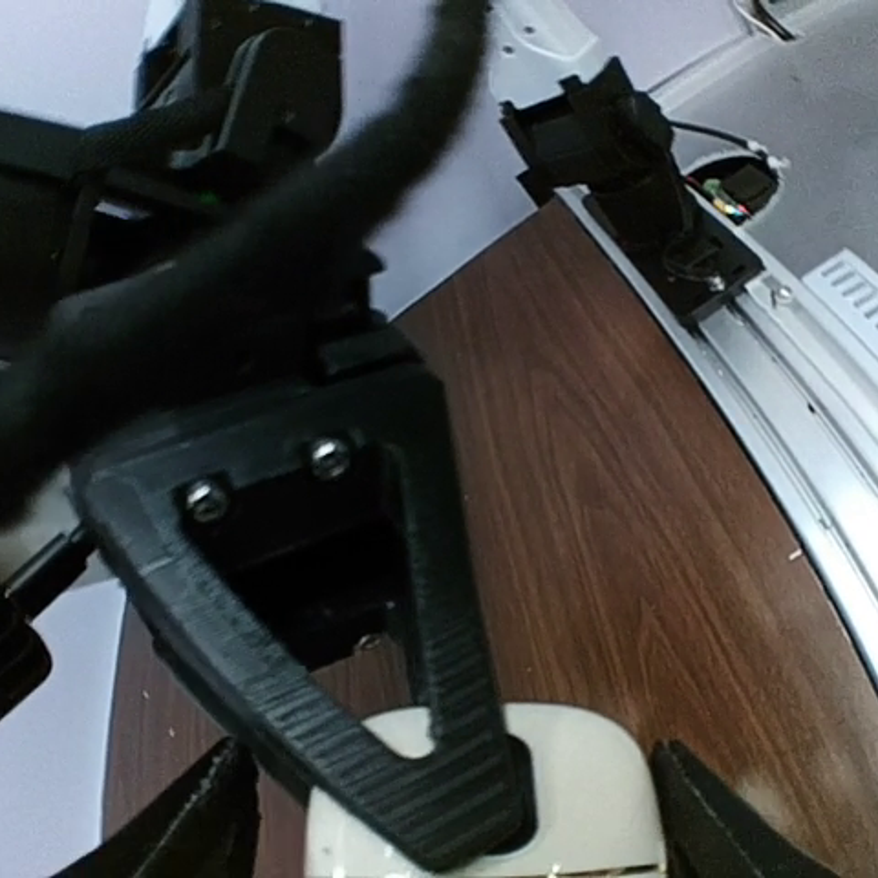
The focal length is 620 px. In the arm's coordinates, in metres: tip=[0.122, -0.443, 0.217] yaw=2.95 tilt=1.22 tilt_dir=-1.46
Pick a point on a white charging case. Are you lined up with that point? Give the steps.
White charging case: pixel (595, 796)
Spot straight below the gripper: (450, 776)
Gap right in the picture ≈ 0.027 m
Gap up in the picture ≈ -0.007 m
Picture right, in the arm's axes = (cos(yaw), sin(yaw)) = (cos(2.95), sin(2.95)) = (-0.982, 0.190)
Picture up, in the arm's axes = (-sin(yaw), cos(yaw)) = (-0.190, -0.982)
Move = gap right × picture right + gap up × picture up = 0.027 × (-0.982, 0.190) + (-0.007) × (-0.190, -0.982) = (-0.025, 0.012) m
New position = tip + move = (0.122, -0.443) + (-0.025, 0.012) = (0.097, -0.431) m
Length of the move = √((-0.025)² + 0.012²) = 0.028 m
Lined up (within 0.02 m)? 0.028 ≥ 0.02, so no
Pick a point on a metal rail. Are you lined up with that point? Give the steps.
Metal rail: pixel (866, 476)
Spot straight below the gripper: (450, 776)
Gap right in the picture ≈ 0.095 m
Gap up in the picture ≈ 0.136 m
Picture right, in the arm's axes = (cos(yaw), sin(yaw)) = (cos(2.95), sin(2.95)) = (-0.982, 0.190)
Picture up, in the arm's axes = (-sin(yaw), cos(yaw)) = (-0.190, -0.982)
Move = gap right × picture right + gap up × picture up = 0.095 × (-0.982, 0.190) + 0.136 × (-0.190, -0.982) = (-0.119, -0.116) m
New position = tip + move = (0.122, -0.443) + (-0.119, -0.116) = (0.003, -0.559) m
Length of the move = √((-0.119)² + (-0.116)²) = 0.166 m
Lined up (within 0.02 m)? 0.166 ≥ 0.02, so no
